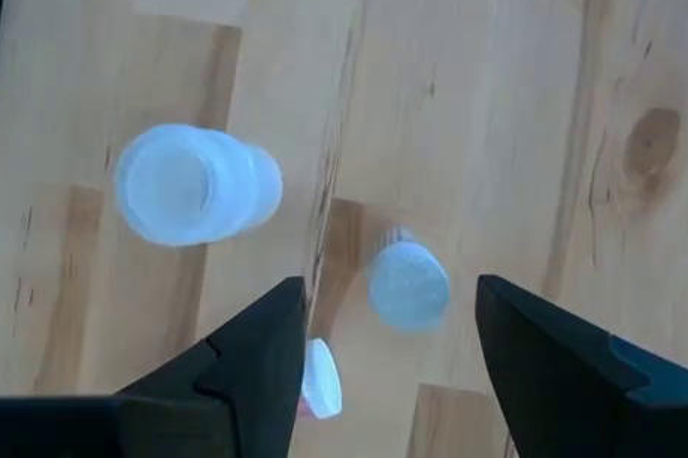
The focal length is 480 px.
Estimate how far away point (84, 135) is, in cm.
18.2
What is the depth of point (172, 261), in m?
0.183
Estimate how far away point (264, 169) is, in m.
0.160
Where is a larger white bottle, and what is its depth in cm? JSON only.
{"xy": [190, 187], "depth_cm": 11.8}
